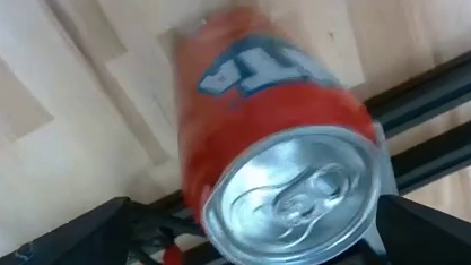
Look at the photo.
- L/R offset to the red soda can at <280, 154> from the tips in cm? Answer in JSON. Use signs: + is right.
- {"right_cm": 0.4}
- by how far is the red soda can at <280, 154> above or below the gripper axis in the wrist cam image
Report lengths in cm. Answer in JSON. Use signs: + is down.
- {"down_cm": -2.0}
